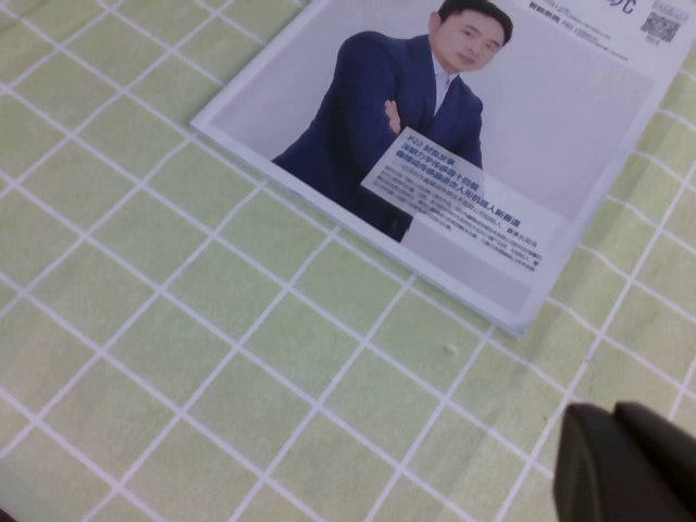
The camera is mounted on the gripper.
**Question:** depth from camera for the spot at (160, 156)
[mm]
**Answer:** 355 millimeters

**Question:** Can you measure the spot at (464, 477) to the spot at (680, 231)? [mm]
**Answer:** 197 millimeters

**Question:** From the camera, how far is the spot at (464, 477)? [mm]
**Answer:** 304 millimeters

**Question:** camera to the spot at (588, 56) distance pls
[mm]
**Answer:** 424 millimeters

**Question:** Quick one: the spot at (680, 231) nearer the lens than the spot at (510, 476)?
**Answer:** no

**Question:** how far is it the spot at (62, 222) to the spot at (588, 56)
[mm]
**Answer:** 334 millimeters

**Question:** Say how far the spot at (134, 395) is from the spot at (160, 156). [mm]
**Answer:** 132 millimeters

